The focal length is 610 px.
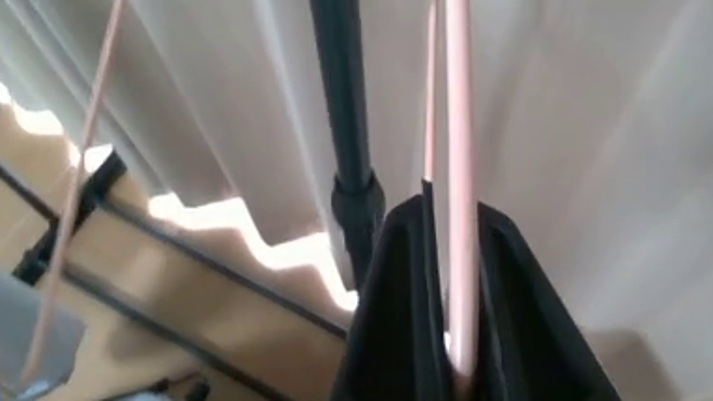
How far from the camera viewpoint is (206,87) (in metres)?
0.794

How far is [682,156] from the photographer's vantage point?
504 millimetres

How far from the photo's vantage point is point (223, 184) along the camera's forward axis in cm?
115.2

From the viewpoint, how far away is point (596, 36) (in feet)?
1.425

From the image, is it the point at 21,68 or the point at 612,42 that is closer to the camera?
the point at 612,42

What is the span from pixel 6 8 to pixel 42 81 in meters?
0.148

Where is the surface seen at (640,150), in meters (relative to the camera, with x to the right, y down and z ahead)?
(0.251, -0.044, 0.522)

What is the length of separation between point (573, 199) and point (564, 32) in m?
0.239

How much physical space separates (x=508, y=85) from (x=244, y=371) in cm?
77.8

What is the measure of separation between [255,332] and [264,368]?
0.226 ft

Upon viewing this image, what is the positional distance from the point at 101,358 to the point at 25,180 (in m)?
0.421

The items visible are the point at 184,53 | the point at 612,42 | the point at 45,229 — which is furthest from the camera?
the point at 45,229

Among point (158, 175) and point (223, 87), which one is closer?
point (223, 87)

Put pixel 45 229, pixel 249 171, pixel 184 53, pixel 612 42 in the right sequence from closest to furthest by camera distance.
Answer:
1. pixel 612 42
2. pixel 184 53
3. pixel 249 171
4. pixel 45 229

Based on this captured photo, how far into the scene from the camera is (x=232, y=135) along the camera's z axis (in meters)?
0.889

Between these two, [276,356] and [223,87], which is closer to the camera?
[223,87]

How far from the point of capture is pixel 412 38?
57.6cm

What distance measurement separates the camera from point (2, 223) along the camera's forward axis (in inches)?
49.63

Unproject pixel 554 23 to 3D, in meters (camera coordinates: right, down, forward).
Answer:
(0.145, -0.129, 0.442)

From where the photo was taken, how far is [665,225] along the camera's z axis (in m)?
0.606

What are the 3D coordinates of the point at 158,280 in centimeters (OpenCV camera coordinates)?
(-37.8, 15.5, 118.5)

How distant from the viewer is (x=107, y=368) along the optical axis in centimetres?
112.9

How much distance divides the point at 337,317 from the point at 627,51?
0.795 metres
